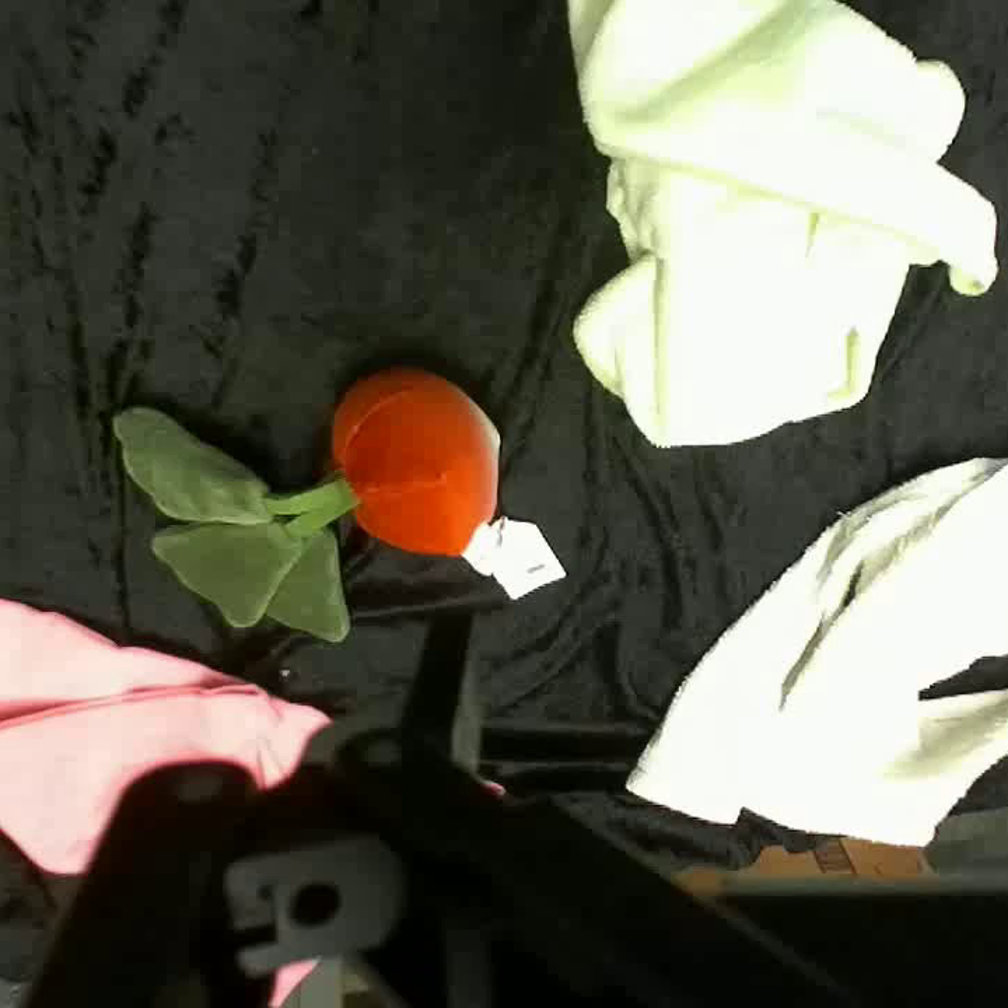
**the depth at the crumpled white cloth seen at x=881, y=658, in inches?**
22.9 inches

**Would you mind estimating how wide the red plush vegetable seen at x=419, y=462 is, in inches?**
2.9 inches

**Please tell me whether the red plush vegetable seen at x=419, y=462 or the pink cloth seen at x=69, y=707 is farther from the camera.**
The pink cloth

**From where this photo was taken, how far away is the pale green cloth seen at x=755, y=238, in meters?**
0.425 meters

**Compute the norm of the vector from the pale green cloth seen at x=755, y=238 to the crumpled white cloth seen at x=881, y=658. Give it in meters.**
0.272 meters

